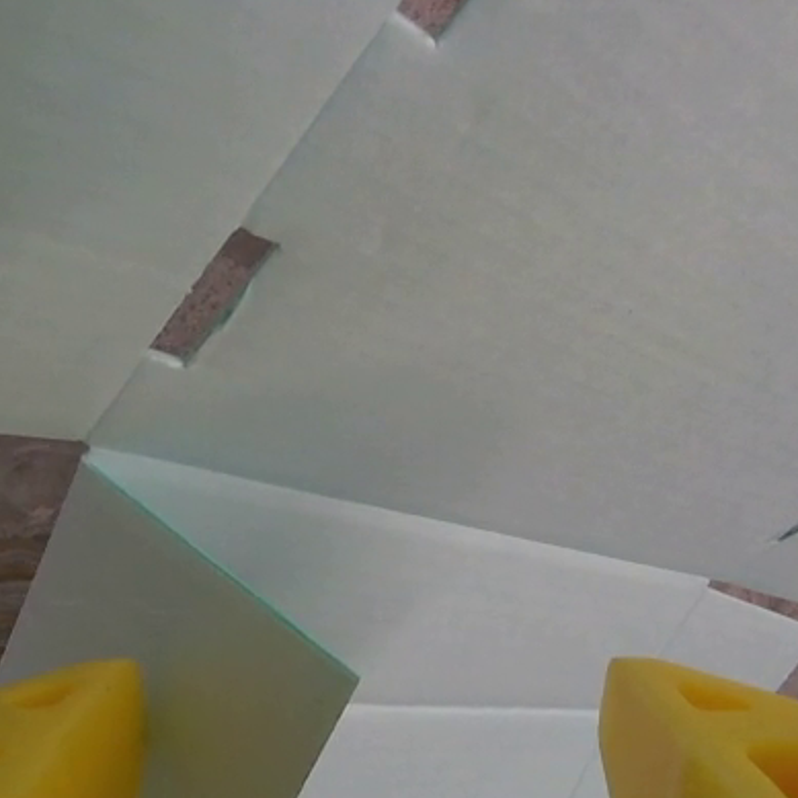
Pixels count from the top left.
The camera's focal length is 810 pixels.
[request] Please tell me the depth of the paper box at x=517, y=318 as seen from the camera. (in inches)
[reply] 4.2
[request] To get the tool pointing straight at the paper box at x=517, y=318, which way do I go and by how much (inches)?
[reply] 0.7 to the right, 1.4 up
